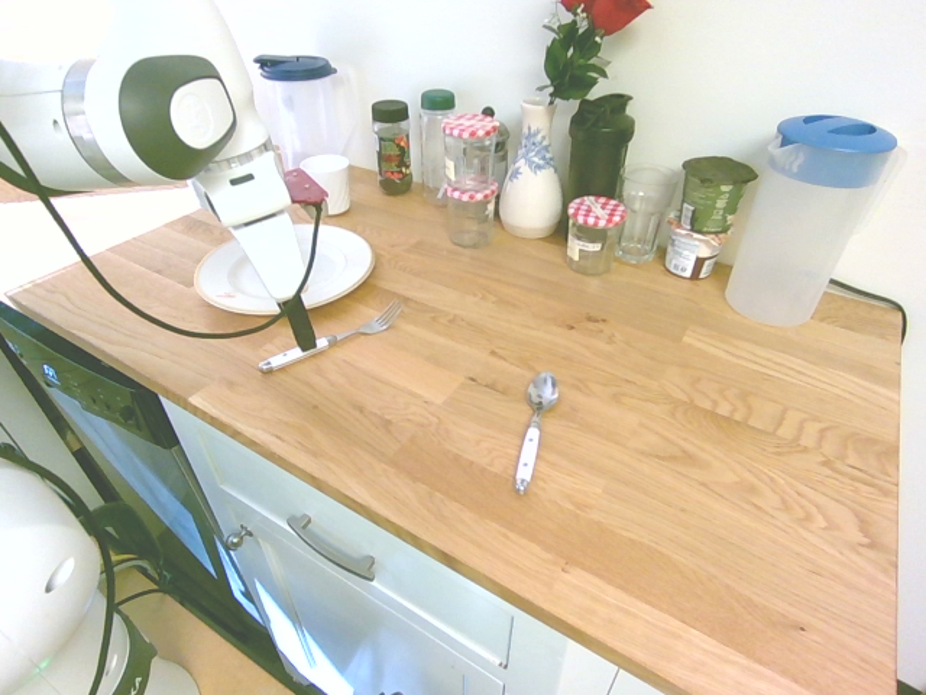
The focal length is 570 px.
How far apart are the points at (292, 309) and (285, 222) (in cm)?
10.8
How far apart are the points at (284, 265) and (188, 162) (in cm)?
12.0
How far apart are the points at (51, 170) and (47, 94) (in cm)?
5.4
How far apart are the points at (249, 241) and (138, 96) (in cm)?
14.1
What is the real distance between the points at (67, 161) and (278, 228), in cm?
15.8
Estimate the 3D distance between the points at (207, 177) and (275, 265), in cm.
9.8
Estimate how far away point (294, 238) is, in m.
0.516
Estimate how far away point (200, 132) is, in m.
0.426
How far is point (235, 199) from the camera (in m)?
0.492
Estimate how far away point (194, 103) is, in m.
0.419
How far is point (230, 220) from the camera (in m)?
0.492
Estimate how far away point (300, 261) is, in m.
0.526
